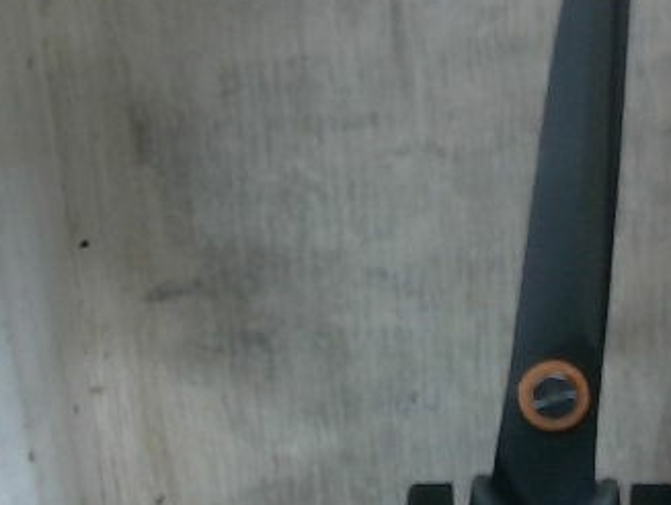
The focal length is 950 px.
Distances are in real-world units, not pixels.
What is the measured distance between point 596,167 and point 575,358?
0.099 feet

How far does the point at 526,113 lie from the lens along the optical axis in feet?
0.565

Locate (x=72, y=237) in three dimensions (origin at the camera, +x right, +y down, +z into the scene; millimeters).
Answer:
(-48, -3, 186)

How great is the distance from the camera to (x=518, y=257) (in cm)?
17.8

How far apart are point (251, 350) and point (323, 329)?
0.014 meters

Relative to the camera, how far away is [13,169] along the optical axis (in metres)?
0.175

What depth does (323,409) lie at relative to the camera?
7.39 inches

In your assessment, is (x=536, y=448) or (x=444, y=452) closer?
(x=536, y=448)

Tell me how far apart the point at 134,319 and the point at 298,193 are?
0.040 metres

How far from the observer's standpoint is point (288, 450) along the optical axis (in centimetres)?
19.0

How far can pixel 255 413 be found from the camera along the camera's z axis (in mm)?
189

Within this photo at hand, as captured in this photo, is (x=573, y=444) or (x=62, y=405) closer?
(x=573, y=444)

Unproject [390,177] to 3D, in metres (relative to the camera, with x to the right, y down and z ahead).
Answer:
(0.010, -0.014, 0.178)

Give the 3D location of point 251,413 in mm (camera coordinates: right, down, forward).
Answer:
(-16, 31, 189)

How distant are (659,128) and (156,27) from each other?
93 mm

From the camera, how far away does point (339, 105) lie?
17.6 centimetres

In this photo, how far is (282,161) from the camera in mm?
180

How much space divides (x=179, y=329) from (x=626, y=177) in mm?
90

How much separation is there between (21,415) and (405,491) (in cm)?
7.2

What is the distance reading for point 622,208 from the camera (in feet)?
0.567

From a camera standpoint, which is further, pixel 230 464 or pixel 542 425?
pixel 230 464
